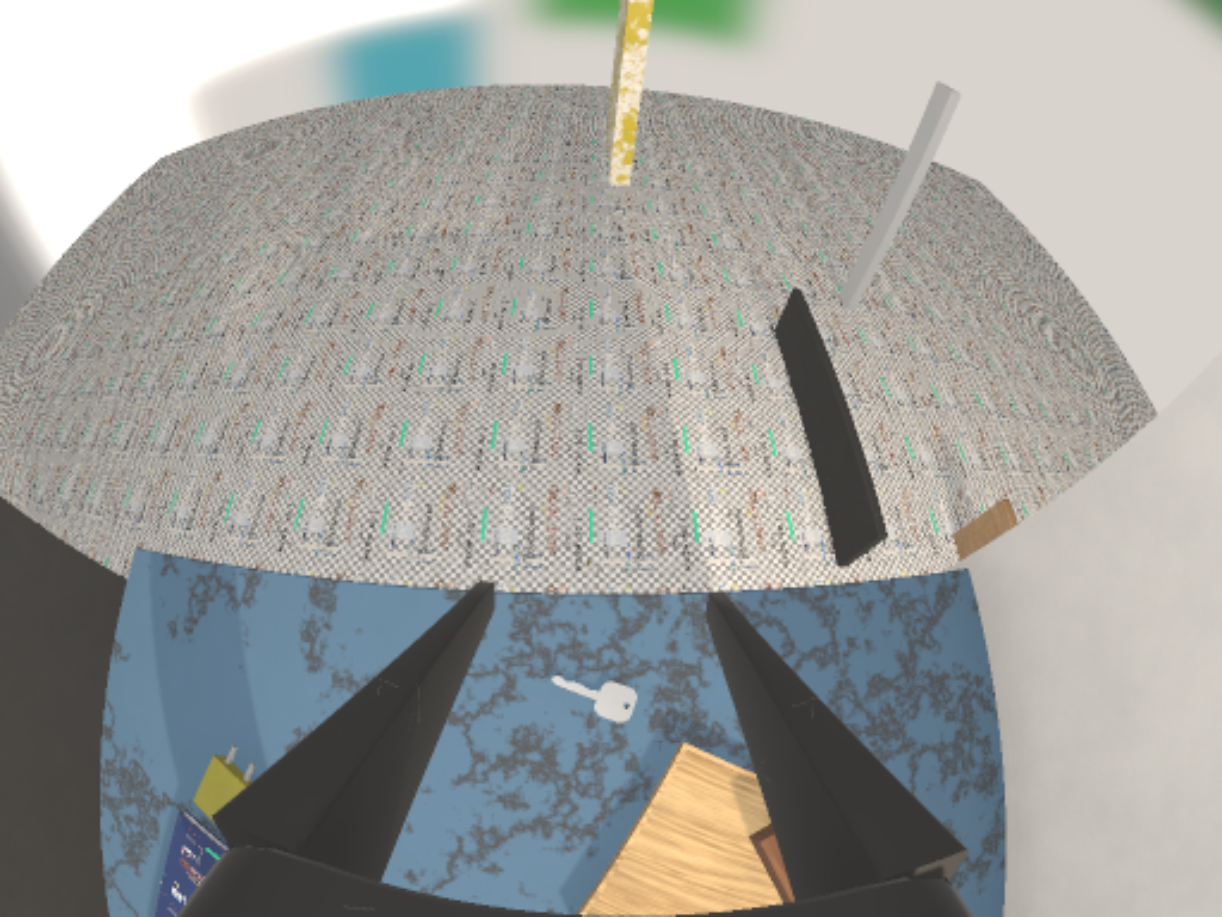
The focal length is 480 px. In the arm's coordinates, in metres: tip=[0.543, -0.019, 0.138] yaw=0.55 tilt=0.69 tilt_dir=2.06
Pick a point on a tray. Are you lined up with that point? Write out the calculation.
Tray: at (690, 846)
Going straight down, the gripper lands at: (584, 664)
Gap right in the image ~ 0.072 m
Gap up in the image ~ -0.122 m
Image right, in the arm's axes = (cos(yaw), sin(yaw)) = (cos(0.55), sin(0.55)) = (0.853, 0.523)
Image up, in the arm's axes = (-sin(yaw), cos(yaw)) = (-0.523, 0.853)
Move = gap right * image right + gap up * image up = 0.072 * (0.853, 0.523) + (-0.122) * (-0.523, 0.853) = (0.125, -0.066) m
New position = tip + move = (0.543, -0.019) + (0.125, -0.066) = (0.668, -0.085) m
Length of the move = sqrt(0.125**2 + (-0.066)**2) = 0.141 m
Lined up (within 0.02 m)? 0.141 >= 0.02, so no
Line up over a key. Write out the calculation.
Key: at (605, 698)
Going straight down, the gripper lands at: (584, 664)
Gap right in the image ~ 0.013 m
Gap up in the image ~ -0.022 m
Image right, in the arm's axes = (cos(yaw), sin(yaw)) = (cos(0.55), sin(0.55)) = (0.853, 0.523)
Image up, in the arm's axes = (-sin(yaw), cos(yaw)) = (-0.523, 0.853)
Move = gap right * image right + gap up * image up = 0.013 * (0.853, 0.523) + (-0.022) * (-0.523, 0.853) = (0.023, -0.012) m
New position = tip + move = (0.543, -0.019) + (0.023, -0.012) = (0.566, -0.031) m
Length of the move = sqrt(0.023**2 + (-0.012)**2) = 0.026 m
Lined up before moving (within 0.02 m)? 0.026 >= 0.02, so no
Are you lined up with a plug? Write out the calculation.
Plug: at (220, 782)
Going straight down, the gripper lands at: (584, 664)
Gap right in the image ~ -0.243 m
Gap up in the image ~ -0.132 m
Image right, in the arm's axes = (cos(yaw), sin(yaw)) = (cos(0.55), sin(0.55)) = (0.853, 0.523)
Image up, in the arm's axes = (-sin(yaw), cos(yaw)) = (-0.523, 0.853)
Move = gap right * image right + gap up * image up = -0.243 * (0.853, 0.523) + (-0.132) * (-0.523, 0.853) = (-0.138, -0.240) m
New position = tip + move = (0.543, -0.019) + (-0.138, -0.240) = (0.405, -0.259) m
Length of the move = sqrt((-0.138)**2 + (-0.240)**2) = 0.277 m
Lined up (within 0.02 m)? 0.277 >= 0.02, so no
